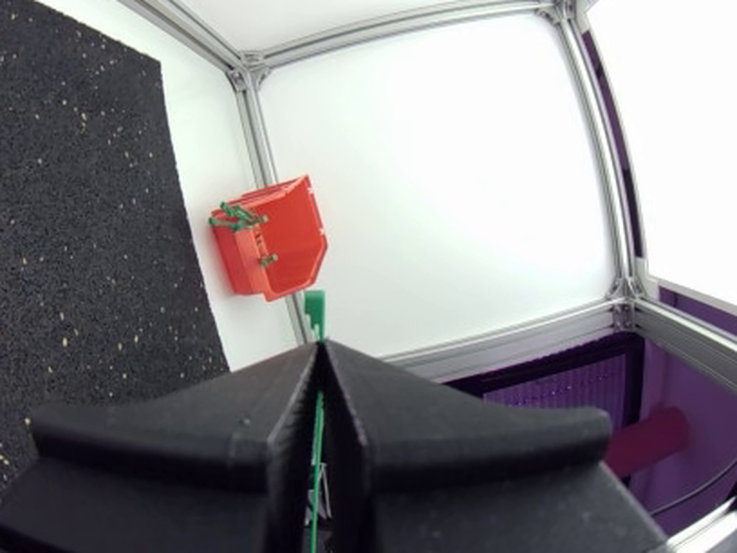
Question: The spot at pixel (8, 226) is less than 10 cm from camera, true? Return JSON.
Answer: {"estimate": false}

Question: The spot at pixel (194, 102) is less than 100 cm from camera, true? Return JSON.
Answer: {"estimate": true}

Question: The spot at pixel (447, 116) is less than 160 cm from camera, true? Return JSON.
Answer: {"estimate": true}

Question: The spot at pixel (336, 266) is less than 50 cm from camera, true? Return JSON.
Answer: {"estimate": false}

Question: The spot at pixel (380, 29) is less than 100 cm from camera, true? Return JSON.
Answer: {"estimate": true}

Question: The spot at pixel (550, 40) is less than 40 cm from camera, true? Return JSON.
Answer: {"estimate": false}

